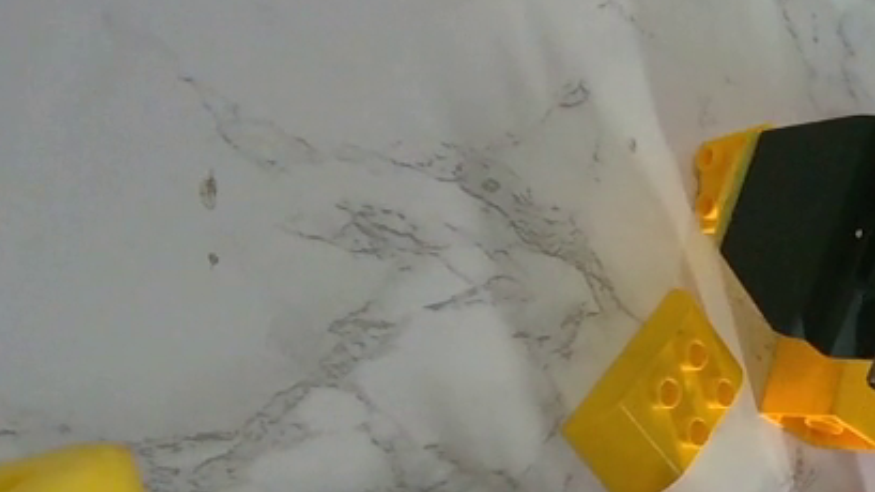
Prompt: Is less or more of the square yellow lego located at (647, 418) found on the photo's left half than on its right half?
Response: less

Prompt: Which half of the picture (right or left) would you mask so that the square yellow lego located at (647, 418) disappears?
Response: right

